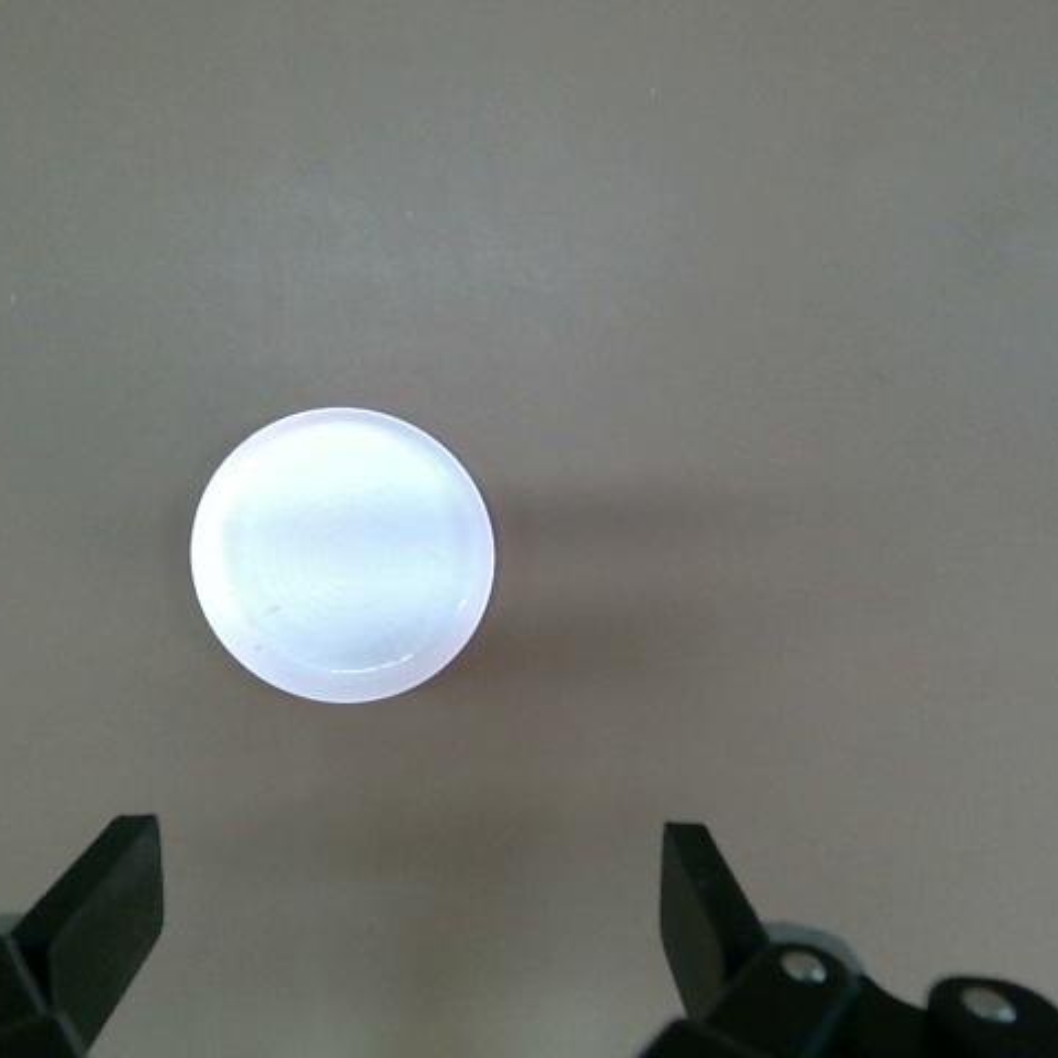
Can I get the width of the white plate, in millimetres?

184

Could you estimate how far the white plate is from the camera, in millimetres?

538

